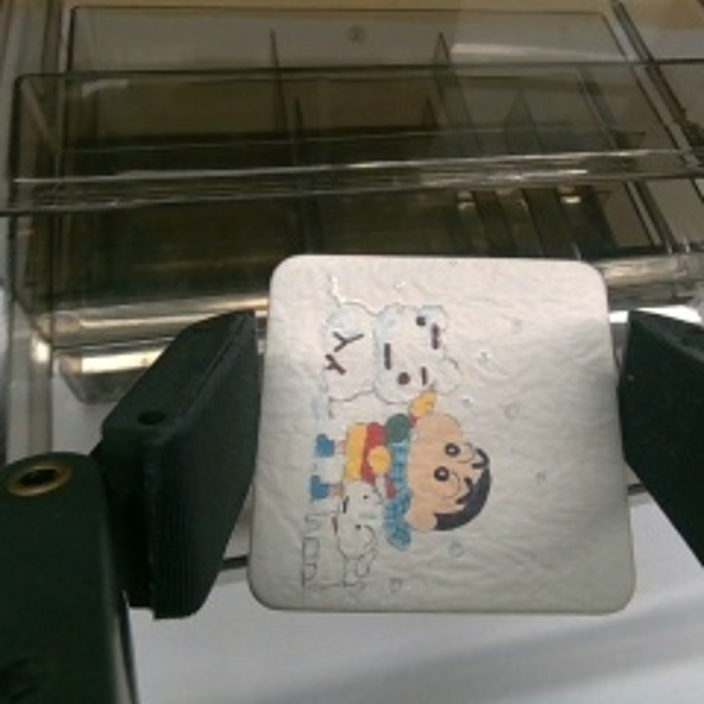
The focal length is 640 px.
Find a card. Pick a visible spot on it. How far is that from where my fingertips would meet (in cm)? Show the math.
Where the fingertips would meet: pixel (456, 363), depth ≈ 11.2 cm
Card: pixel (438, 488), depth ≈ 9.5 cm
Forward = object depth - fingertip depth = 9.5 - 11.2 = -1.7 cm
Right of the fingertips ≈ -0.4 cm
Down from the fingertips ≈ 1.8 cm
Distance = √(forward² + right² + down²) = √((-1.7)² + (-0.4)² + 1.8²) = 2.5 cm
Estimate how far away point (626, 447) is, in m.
0.101
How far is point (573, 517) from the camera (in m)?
0.095
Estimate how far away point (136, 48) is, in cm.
23.2
